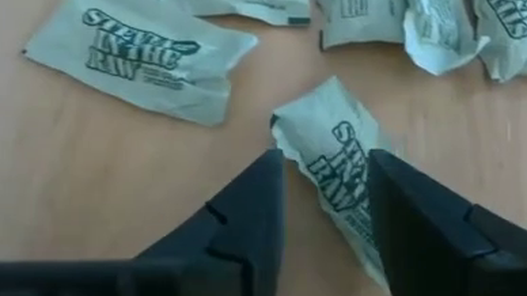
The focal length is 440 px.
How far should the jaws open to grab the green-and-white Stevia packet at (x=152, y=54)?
~2.9cm
